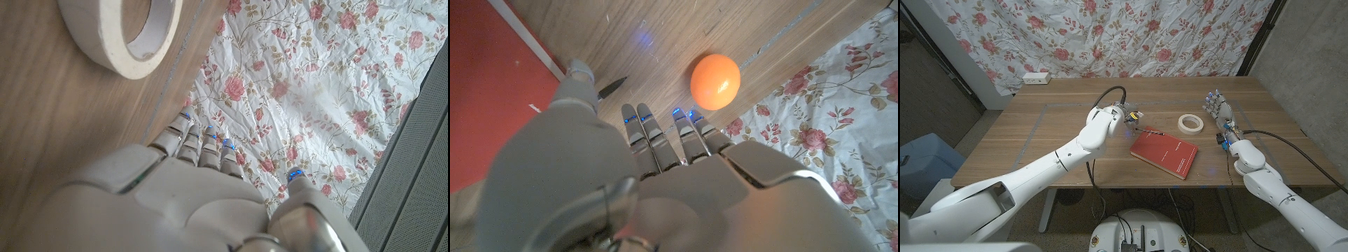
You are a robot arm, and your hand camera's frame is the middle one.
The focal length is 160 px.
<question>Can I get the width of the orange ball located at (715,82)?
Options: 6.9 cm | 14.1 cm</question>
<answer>6.9 cm</answer>
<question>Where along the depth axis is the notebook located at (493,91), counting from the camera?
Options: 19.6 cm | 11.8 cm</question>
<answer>11.8 cm</answer>
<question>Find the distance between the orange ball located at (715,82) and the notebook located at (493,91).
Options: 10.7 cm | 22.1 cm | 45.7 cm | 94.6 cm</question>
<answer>22.1 cm</answer>
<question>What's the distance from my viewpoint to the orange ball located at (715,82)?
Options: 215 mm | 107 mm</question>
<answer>215 mm</answer>
